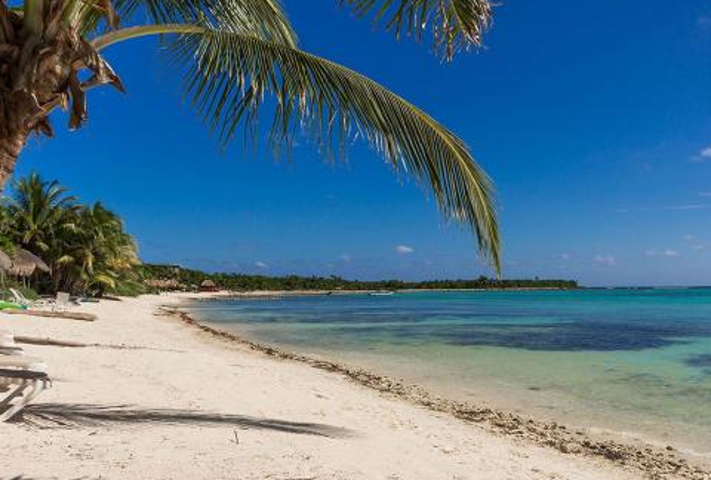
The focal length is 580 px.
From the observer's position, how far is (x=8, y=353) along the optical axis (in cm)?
576

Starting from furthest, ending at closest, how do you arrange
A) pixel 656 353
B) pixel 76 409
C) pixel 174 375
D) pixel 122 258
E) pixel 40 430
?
pixel 122 258
pixel 656 353
pixel 174 375
pixel 76 409
pixel 40 430

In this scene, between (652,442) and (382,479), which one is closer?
(382,479)

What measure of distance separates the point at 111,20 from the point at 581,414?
680 centimetres

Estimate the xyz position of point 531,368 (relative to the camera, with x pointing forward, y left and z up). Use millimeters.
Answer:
(11717, -3673, -2688)

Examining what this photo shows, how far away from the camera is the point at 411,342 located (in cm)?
1730

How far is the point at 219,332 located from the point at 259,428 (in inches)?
592

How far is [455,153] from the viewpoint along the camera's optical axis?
4.45m

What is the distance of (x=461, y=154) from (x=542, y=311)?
38.6m

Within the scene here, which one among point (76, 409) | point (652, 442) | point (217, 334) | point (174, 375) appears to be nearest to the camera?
point (76, 409)

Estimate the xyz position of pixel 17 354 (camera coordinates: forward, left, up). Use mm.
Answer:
(5572, 3143, -1093)

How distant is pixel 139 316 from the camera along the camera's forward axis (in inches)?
970

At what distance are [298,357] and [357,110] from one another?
9.25m

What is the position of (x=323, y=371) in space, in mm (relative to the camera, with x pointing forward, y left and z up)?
(10635, 569, -2448)

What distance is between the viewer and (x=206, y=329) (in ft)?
65.9

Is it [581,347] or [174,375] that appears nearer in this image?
[174,375]

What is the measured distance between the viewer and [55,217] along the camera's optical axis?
33.4 m

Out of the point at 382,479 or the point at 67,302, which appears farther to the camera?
the point at 67,302

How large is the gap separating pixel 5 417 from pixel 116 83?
8.11ft

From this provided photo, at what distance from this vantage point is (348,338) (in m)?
18.9

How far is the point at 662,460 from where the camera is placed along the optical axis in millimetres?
5182

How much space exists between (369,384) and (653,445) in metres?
4.51

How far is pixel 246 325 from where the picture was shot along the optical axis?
25.1 meters
